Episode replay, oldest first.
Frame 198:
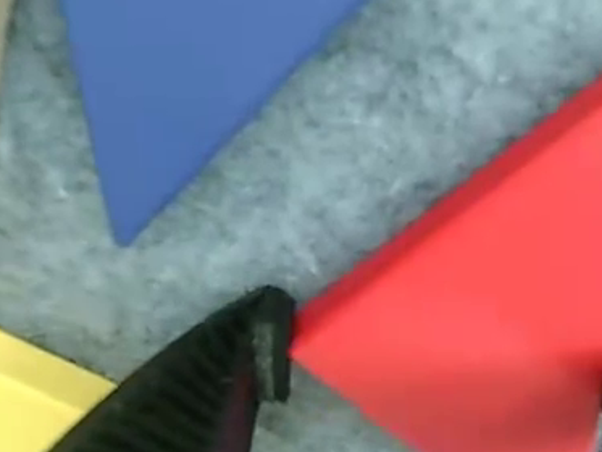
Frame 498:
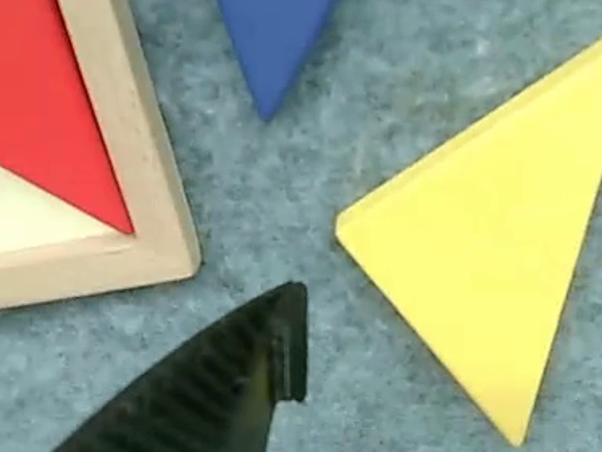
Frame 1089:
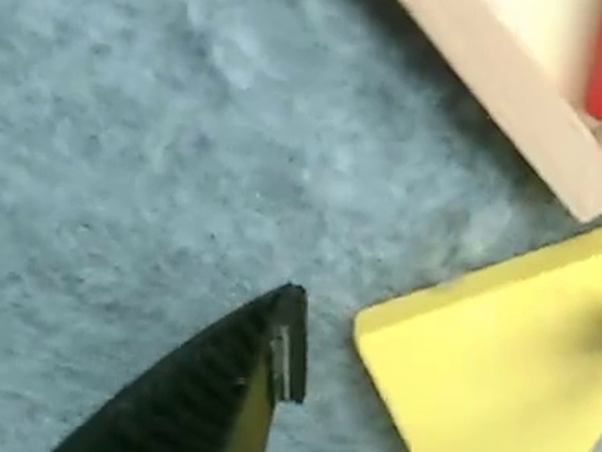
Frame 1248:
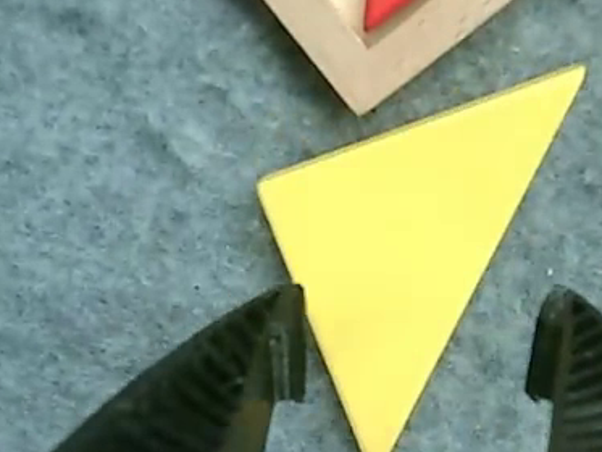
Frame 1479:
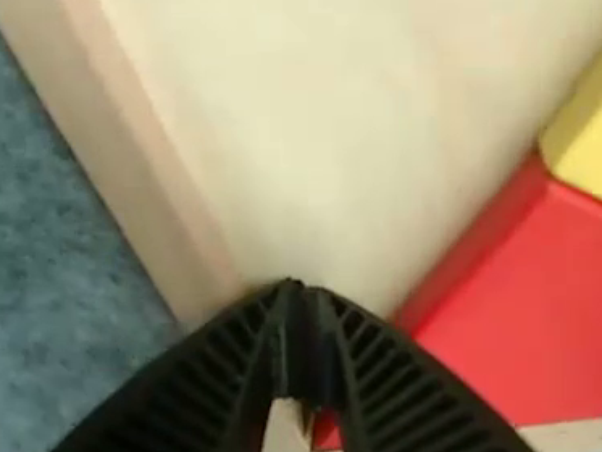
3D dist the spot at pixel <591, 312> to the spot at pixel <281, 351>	4.5 cm
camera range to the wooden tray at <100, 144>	9.3 cm
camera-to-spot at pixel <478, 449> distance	8.8 cm
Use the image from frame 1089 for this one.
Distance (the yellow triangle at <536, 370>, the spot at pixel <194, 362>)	6.1 cm
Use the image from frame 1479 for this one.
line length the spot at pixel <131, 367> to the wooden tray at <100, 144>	5.3 cm
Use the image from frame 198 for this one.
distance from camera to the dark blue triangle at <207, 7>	8.5 cm
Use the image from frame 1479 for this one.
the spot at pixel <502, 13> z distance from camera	8.3 cm
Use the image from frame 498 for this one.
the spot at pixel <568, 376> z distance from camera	16.5 cm
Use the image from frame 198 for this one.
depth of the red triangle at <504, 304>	9.8 cm
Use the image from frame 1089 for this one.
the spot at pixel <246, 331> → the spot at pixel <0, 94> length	5.5 cm
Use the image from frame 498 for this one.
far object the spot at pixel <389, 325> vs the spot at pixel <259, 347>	the spot at pixel <389, 325>
